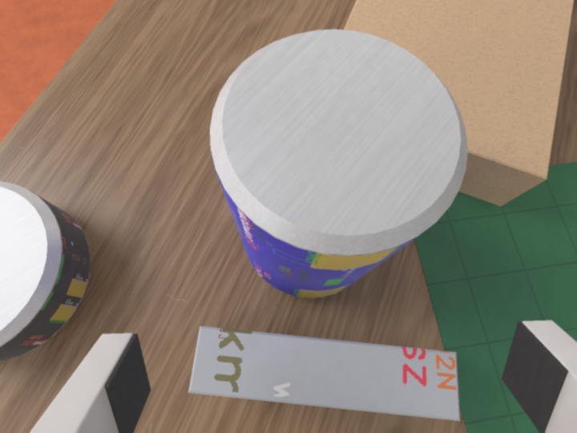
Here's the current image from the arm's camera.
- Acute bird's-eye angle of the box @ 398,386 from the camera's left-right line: 6 deg
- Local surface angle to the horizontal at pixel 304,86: 0 deg
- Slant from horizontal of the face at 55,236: 46 deg
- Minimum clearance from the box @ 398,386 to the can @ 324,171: 20 mm
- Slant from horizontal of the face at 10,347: 90 deg
